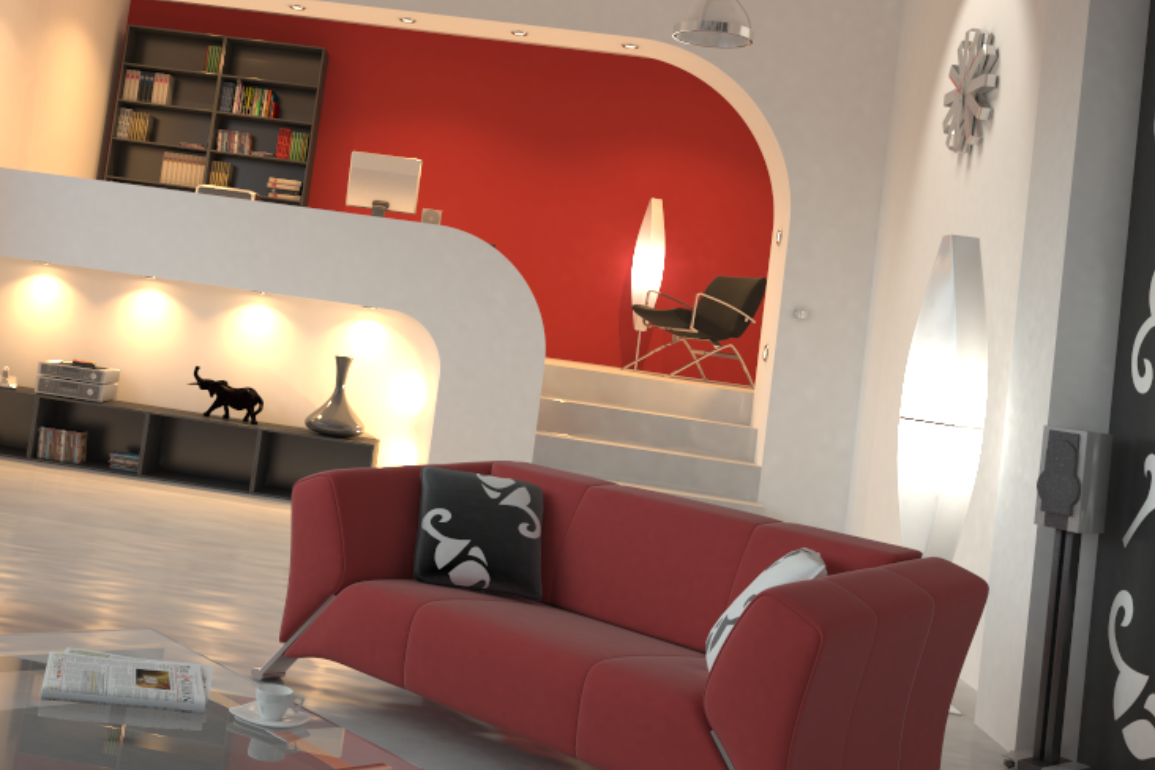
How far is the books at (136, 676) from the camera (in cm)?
306.2
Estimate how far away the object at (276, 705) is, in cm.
296.1
